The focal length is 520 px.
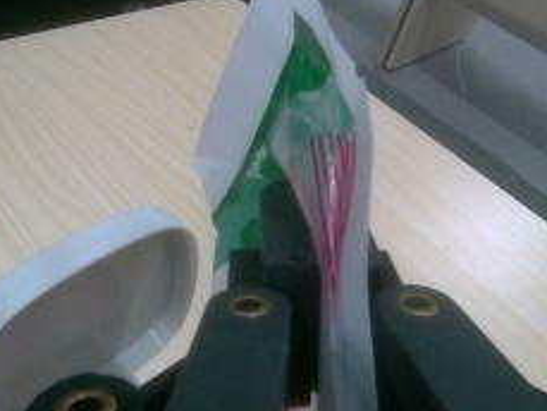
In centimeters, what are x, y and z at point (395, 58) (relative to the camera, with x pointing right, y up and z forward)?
(44.4, 53.9, 189.9)

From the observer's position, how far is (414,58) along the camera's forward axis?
2015 millimetres

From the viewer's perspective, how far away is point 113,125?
1.395 ft

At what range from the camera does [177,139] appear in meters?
0.433

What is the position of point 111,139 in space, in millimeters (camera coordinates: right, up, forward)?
(-132, 53, 414)

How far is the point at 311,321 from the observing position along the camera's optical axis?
7.9 cm

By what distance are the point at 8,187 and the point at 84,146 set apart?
0.067 meters

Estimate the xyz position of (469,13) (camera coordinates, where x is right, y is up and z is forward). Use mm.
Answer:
(787, 776, 2087)

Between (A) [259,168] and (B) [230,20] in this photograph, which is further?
(B) [230,20]

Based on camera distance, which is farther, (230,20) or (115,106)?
(230,20)

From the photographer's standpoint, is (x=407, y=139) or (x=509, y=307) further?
(x=407, y=139)

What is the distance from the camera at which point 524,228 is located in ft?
1.524

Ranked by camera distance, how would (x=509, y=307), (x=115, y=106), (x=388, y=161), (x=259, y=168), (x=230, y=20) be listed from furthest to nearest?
(x=230, y=20) → (x=388, y=161) → (x=115, y=106) → (x=509, y=307) → (x=259, y=168)

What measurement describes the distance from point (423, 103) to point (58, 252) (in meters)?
1.890

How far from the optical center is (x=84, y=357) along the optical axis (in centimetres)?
17.2

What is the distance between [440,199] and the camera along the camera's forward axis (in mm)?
463

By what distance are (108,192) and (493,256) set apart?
0.308m

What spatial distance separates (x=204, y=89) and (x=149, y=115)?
6.7 cm

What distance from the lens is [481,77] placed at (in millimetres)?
2105

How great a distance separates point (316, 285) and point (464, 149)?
180.1cm

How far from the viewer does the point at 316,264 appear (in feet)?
0.264

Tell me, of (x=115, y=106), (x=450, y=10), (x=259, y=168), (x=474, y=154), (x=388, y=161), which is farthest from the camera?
(x=450, y=10)

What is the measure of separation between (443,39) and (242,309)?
223.4cm
